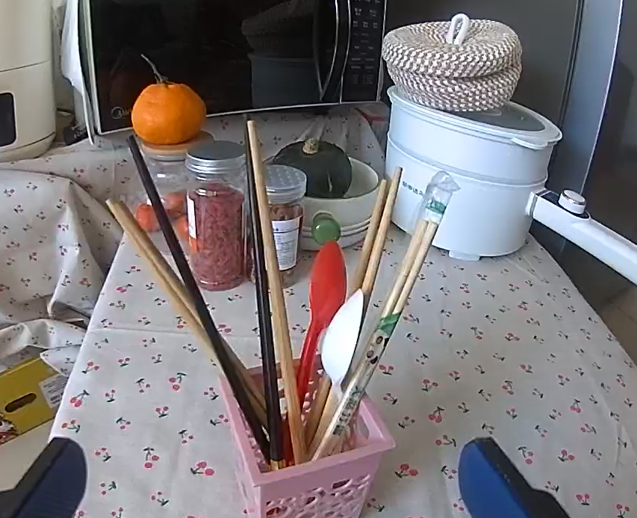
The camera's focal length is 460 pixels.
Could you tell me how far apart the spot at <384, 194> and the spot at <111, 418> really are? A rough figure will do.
262 millimetres
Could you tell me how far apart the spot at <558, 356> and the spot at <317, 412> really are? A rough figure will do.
317 millimetres
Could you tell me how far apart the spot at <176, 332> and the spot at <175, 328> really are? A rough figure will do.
4 millimetres
